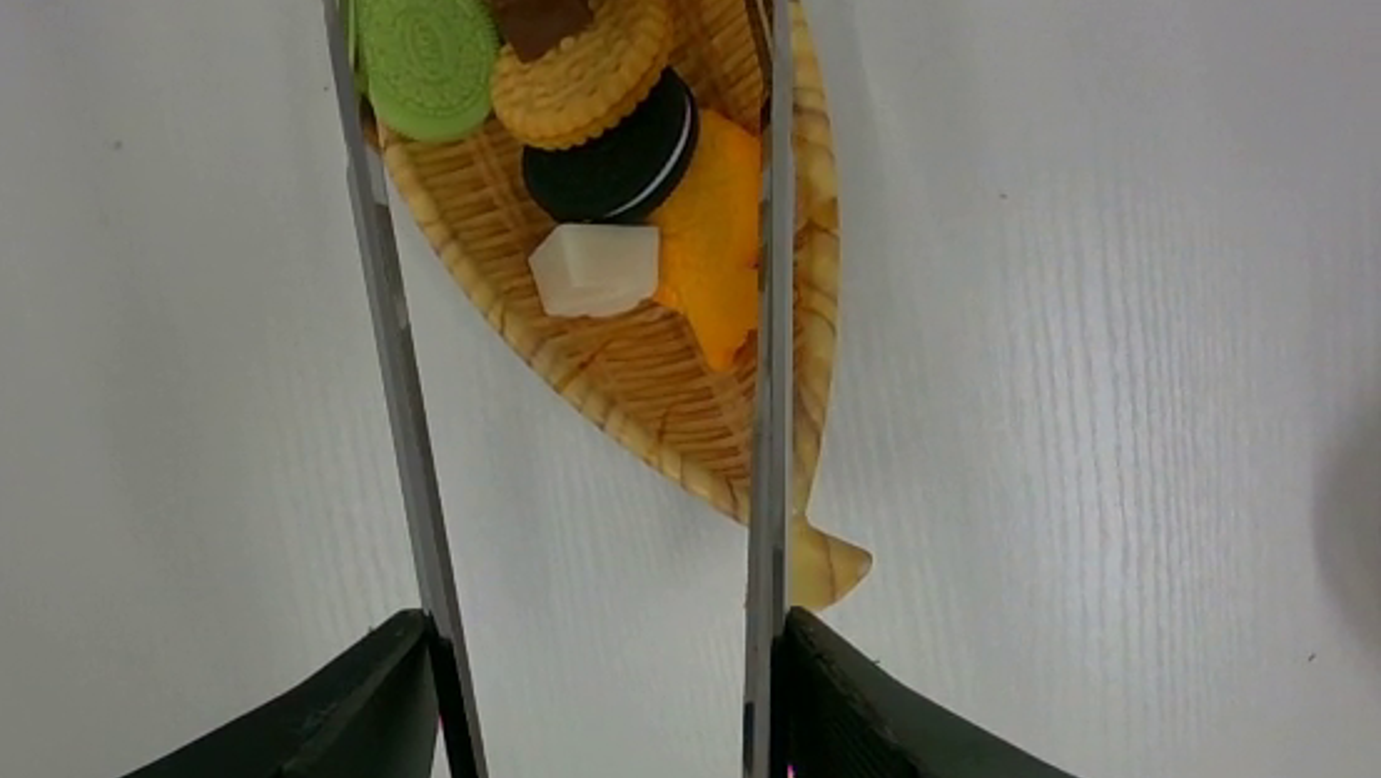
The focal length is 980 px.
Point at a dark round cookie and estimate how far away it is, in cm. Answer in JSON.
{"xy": [614, 180], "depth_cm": 23.4}
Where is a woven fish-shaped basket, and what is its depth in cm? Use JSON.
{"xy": [629, 370], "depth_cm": 25.3}
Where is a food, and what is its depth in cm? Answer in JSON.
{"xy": [425, 31], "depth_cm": 23.8}
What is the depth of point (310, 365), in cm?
28.8
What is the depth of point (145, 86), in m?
0.277
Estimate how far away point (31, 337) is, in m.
0.296
